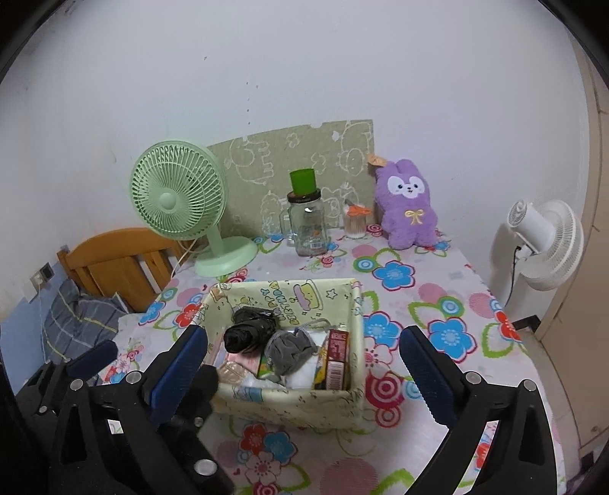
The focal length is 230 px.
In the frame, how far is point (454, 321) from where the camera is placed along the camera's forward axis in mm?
295

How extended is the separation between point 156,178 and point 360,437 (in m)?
0.503

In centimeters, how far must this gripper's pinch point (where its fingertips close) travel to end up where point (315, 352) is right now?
15.3

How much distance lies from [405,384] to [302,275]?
29.0 centimetres

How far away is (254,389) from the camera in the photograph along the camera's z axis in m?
0.170

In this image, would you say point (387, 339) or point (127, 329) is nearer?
point (387, 339)

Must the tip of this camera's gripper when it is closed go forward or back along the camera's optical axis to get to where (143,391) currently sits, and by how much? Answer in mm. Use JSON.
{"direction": "back", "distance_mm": 72}

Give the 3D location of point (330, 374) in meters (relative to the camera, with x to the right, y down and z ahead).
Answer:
(0.026, 0.105, 0.199)

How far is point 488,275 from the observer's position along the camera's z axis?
68.2 centimetres

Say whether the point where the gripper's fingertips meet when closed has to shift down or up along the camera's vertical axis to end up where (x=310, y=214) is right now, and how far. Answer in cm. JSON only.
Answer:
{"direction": "up", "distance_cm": 13.1}

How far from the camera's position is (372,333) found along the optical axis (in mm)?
316

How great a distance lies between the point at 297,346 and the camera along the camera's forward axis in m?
0.246

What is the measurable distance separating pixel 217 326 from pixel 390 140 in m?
0.550

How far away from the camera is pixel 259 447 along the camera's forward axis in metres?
0.198

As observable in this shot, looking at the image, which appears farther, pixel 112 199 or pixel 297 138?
pixel 112 199

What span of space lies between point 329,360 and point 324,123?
512mm

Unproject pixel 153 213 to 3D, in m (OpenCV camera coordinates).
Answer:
(-0.294, -0.095, 0.391)

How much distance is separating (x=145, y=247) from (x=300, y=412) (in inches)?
29.42

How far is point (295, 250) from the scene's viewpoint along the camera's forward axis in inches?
22.03

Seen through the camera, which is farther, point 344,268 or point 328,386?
point 344,268

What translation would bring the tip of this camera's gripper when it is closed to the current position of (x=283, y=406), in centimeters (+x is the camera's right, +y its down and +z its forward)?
(-1.8, 8.8, 4.4)

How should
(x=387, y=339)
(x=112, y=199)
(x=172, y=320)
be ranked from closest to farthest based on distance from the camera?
(x=387, y=339) → (x=172, y=320) → (x=112, y=199)

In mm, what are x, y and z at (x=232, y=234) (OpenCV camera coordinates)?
(-207, -77, 669)

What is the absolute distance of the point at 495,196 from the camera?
20.86 inches

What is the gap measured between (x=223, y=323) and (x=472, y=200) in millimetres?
718

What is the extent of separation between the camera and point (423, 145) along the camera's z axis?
19.41 inches

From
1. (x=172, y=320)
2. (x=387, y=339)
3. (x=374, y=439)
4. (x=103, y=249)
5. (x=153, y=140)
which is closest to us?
(x=374, y=439)
